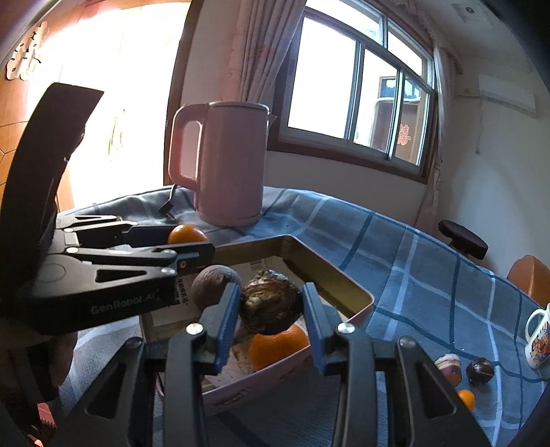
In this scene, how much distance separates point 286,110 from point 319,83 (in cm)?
37.2

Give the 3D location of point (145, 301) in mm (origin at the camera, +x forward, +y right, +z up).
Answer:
(80, -55, -29)

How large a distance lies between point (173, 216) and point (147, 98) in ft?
2.981

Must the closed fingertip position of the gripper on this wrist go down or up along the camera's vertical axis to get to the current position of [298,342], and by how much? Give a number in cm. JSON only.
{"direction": "down", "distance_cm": 4.1}

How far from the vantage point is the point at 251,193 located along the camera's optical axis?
38.7cm

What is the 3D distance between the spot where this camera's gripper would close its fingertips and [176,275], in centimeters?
6.0

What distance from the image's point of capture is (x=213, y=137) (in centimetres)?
33.0

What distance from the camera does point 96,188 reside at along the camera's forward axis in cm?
102.4

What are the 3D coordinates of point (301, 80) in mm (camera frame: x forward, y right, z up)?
(1040, 208, 960)

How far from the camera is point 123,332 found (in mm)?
148

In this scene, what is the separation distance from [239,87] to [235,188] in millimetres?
748

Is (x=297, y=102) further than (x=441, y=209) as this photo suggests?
No

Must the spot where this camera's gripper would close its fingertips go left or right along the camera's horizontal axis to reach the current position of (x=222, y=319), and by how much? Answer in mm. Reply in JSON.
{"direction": "left", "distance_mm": 21}

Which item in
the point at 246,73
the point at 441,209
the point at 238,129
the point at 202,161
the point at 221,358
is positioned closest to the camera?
the point at 221,358

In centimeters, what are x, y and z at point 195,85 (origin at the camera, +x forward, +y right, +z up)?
(79.8, -36.0, 73.9)

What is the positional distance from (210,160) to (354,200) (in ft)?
4.615

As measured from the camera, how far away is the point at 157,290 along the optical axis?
85mm

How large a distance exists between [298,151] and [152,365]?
4.125ft

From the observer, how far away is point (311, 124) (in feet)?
4.004

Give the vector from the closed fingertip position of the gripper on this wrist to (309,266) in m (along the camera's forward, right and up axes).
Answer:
(0.133, 0.051, -0.004)

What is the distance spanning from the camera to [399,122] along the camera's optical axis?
1.382 m

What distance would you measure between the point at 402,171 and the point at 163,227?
6.651 feet

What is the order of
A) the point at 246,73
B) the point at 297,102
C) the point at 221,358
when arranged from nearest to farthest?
1. the point at 221,358
2. the point at 246,73
3. the point at 297,102

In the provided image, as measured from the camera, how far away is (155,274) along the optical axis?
88mm

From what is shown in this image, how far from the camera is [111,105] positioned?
2.622ft

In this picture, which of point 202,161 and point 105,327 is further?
point 202,161

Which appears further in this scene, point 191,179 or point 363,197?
point 363,197
